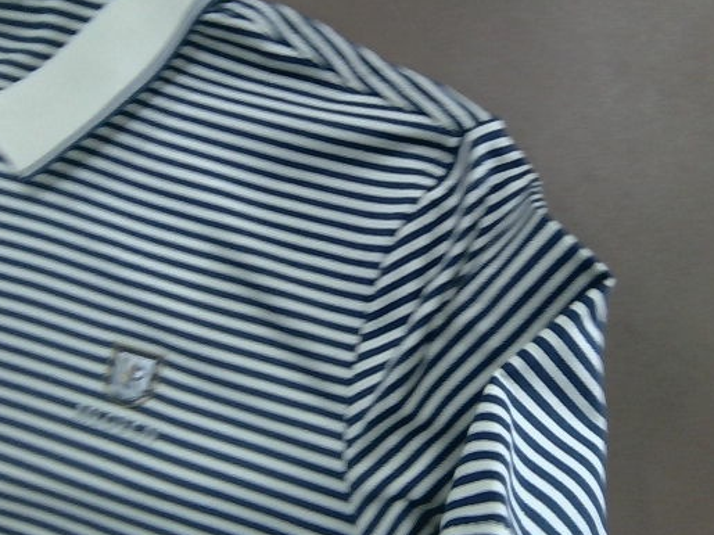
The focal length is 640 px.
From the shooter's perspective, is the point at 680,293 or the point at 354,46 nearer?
the point at 680,293

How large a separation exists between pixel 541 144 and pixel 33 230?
0.195m

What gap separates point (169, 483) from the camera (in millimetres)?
221

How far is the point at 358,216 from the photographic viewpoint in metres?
0.230

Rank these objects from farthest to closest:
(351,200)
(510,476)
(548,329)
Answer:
(351,200)
(548,329)
(510,476)

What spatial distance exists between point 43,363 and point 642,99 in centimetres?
24.1

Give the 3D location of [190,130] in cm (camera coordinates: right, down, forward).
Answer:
(-6.4, -5.2, 24.8)

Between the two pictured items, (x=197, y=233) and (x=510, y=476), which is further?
(x=197, y=233)

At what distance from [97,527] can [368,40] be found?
203 millimetres

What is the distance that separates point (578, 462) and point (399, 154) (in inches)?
4.70

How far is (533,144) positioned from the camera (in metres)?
0.236

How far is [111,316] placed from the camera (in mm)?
238

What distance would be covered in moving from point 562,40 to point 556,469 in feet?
0.518

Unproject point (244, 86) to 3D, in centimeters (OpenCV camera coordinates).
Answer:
(-4.3, -7.0, 24.9)

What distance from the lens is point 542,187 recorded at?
9.14 inches

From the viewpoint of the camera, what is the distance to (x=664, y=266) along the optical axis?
22.2cm

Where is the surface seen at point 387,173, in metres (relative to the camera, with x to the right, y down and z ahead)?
(0.011, -0.034, 0.232)

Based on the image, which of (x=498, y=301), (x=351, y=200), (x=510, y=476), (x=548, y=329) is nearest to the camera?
(x=510, y=476)

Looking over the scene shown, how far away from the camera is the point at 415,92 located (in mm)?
239

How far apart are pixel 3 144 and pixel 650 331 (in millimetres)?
251

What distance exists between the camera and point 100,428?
0.229 metres

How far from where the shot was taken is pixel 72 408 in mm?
233

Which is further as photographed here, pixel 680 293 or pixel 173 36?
pixel 173 36
